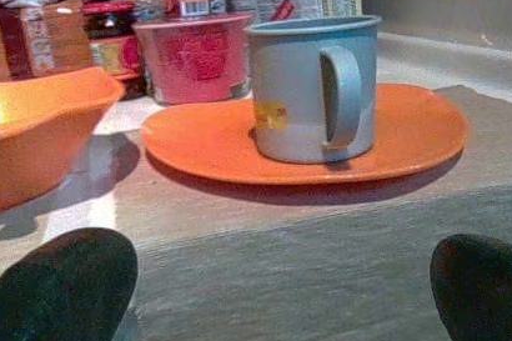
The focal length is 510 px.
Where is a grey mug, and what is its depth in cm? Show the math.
Position in the image: (312, 89)
Edges: (252, 92), (376, 88)
Apparent size = sqrt((376 - 252)^2 + (92 - 88)^2) = 124 px
Real size ≈ 7.3 cm
Depth = focal length * real size / apparent size = 510 * 7.3 / 124 = 30.0 cm
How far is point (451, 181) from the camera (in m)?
0.279
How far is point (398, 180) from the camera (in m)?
0.281
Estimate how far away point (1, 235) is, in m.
0.266
